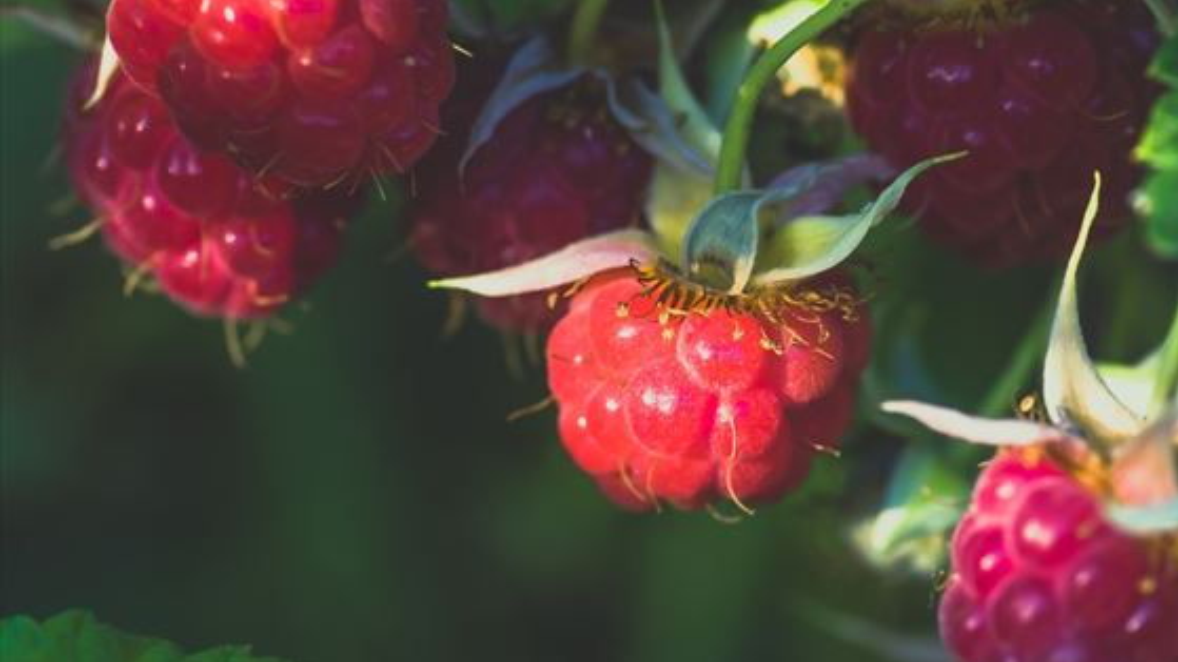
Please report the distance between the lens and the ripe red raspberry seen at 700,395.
21.5 centimetres
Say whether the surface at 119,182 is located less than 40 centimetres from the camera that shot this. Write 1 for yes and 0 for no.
1
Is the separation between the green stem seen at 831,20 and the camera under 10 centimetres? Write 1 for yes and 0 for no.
0
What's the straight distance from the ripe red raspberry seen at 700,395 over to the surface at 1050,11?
3.0 centimetres
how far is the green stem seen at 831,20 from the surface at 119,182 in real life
4.6 centimetres
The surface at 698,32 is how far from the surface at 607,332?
2.4 centimetres
